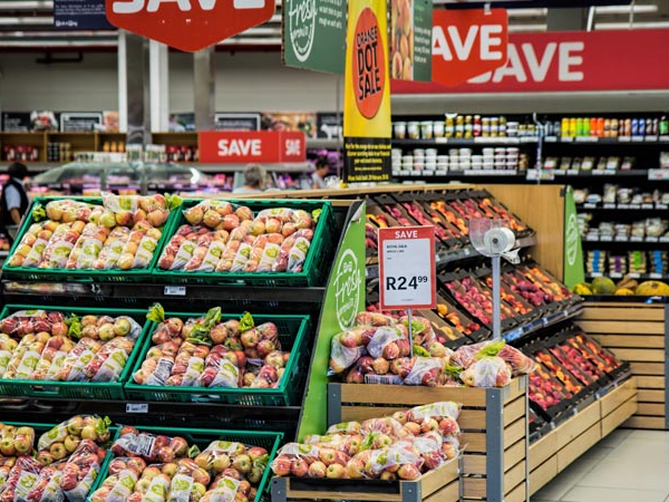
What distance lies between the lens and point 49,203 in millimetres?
5127

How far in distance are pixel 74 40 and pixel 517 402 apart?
24428 mm

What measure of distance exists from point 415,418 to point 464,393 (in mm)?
254

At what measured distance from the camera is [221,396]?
4.35 m

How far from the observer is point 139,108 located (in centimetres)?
1659

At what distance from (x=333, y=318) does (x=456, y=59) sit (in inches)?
186

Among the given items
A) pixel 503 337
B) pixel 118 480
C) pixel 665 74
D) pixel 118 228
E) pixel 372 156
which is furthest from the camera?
pixel 665 74

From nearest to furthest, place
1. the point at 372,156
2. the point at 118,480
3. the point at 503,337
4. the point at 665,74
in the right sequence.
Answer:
the point at 118,480 → the point at 503,337 → the point at 372,156 → the point at 665,74

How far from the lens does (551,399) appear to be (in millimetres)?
6381

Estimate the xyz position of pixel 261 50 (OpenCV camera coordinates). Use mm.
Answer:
(-1786, -4895, 29986)

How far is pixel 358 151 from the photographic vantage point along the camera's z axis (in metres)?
7.11

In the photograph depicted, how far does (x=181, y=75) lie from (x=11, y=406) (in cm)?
2627

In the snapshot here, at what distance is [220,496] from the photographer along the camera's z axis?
407 centimetres

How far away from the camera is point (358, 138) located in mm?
7115

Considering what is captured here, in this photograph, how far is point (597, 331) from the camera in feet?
26.5

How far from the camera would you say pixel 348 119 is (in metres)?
7.08

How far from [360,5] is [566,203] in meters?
2.14

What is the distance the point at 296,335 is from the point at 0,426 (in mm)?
1134

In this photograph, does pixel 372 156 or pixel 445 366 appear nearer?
pixel 445 366

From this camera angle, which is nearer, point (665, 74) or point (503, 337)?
point (503, 337)

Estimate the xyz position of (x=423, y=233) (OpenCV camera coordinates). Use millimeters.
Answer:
(346, -68, 4796)

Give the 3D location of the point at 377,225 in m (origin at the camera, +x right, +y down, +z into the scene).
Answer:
(0.22, -0.13, 6.28)
